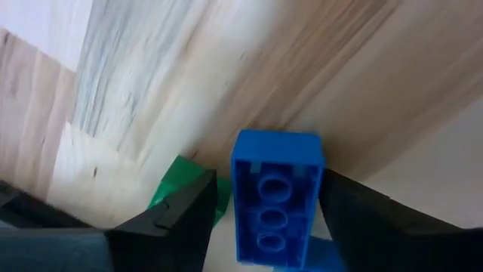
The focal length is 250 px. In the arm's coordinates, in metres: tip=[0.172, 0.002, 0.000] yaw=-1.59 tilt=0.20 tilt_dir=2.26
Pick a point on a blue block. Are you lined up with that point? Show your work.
Blue block: at (277, 158)
Going straight down, the gripper lands at: (266, 181)
Error right in the image ~ 0.005 m
Error up in the image ~ 0.021 m
Image right, in the arm's axes = (cos(yaw), sin(yaw)) = (cos(-1.59), sin(-1.59)) = (-0.019, -1.000)
Image up, in the arm's axes = (-sin(yaw), cos(yaw)) = (1.000, -0.019)
Move = error right * image right + error up * image up = 0.005 * (-0.019, -1.000) + 0.021 * (1.000, -0.019) = (0.021, -0.005) m
New position = tip + move = (0.172, 0.002) + (0.021, -0.005) = (0.193, -0.003) m
Length of the move = sqrt(0.021**2 + (-0.005)**2) = 0.022 m
Lined up (within 0.02 m)? 0.022 >= 0.02, so no
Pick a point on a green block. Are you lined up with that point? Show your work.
Green block: at (183, 172)
Going straight down, the gripper lands at: (266, 181)
Error right in the image ~ -0.040 m
Error up in the image ~ -0.001 m
Image right, in the arm's axes = (cos(yaw), sin(yaw)) = (cos(-1.59), sin(-1.59)) = (-0.019, -1.000)
Image up, in the arm's axes = (-sin(yaw), cos(yaw)) = (1.000, -0.019)
Move = error right * image right + error up * image up = -0.040 * (-0.019, -1.000) + (-0.001) * (1.000, -0.019) = (0.000, 0.040) m
New position = tip + move = (0.172, 0.002) + (0.000, 0.040) = (0.172, 0.042) m
Length of the move = sqrt(0.000**2 + 0.040**2) = 0.040 m
Lined up (within 0.02 m)? 0.040 >= 0.02, so no
